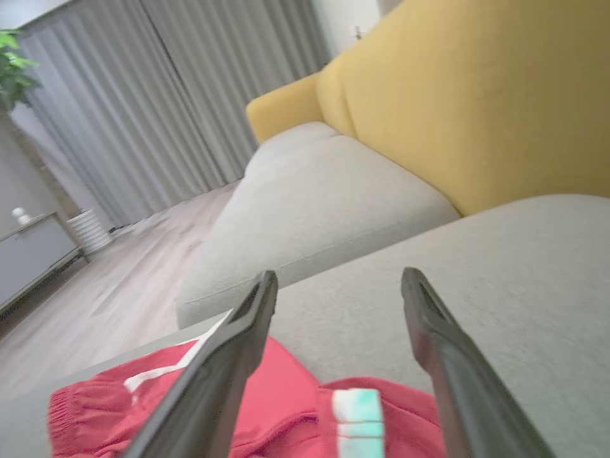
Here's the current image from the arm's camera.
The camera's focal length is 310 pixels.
What's the camera depth reading for the surface at (152, 166) (feet)? Answer: 11.6
Is the surface at (120, 368) nearer the camera than the surface at (63, 181) is? Answer: Yep
how far away is the surface at (68, 48) from the camera in this shot
(Unit: feet) Answer: 10.3
Find the depth of the surface at (357, 350). (Unit: feet) Answer: 0.8
What's the range from the camera to the surface at (4, 33) (feet)? Answer: 8.4
